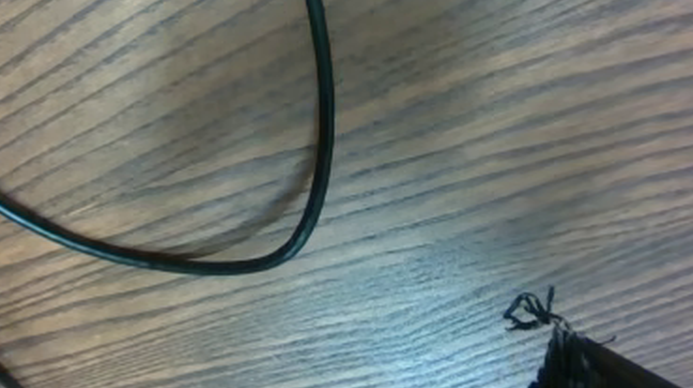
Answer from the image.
The spot at pixel <382, 370> vs the spot at pixel <384, 12>, which is nearer the lens?
The spot at pixel <384, 12>.
i need the depth for the spot at pixel <215, 207>
In centimeters, please.
20.2 cm.
What's the camera depth reading for the spot at pixel <382, 45>, in centimeters?
18.2 cm.
The spot at pixel <603, 208> closer than 40 cm to the lens?
Yep.
How far is the spot at pixel <451, 255> from me, looking through this camera, in centimeters?
20.8 cm.
